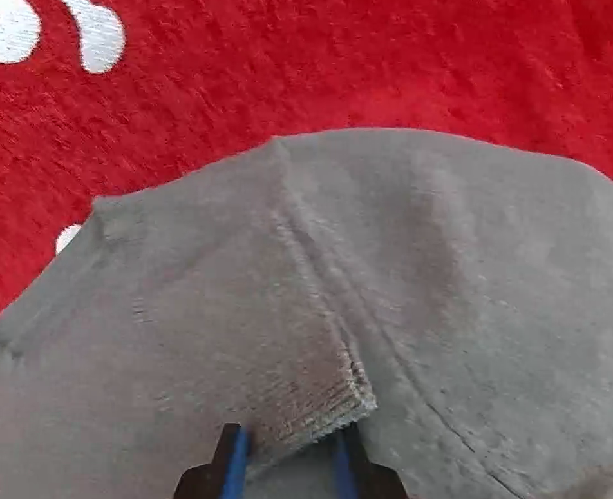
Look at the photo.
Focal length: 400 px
Prompt: Where along the depth axis is point 94,489, counting from the camera? Tell me briefly.
Response: The distance from the camera to point 94,489 is 4.8 inches.

Prompt: How much extra depth does point 9,109 have over point 297,396? Answer in a sentence.
Response: From the viewpoint, point 9,109 is farther than point 297,396 by approximately 1.5 inches.

Prompt: Which is closer to where the photo was taken from, point 176,105 or point 560,238? Answer in a sentence.
Response: Comparing point 176,105 with point 560,238, the nearer to the camera is point 560,238.

Prompt: In three-dimensional space, how far apart are point 9,109 and point 246,28? Tell me briefly.
Response: Point 9,109 and point 246,28 sit about 4.8 inches from each other.

Prompt: Along the viewing direction, how far away is point 246,28? Tell me briefly.
Response: The camera depth at point 246,28 is 6.2 inches.

Prompt: Estimate the distance from the camera to point 242,148. Tell me briefly.
Response: The depth of point 242,148 is 7.9 inches.

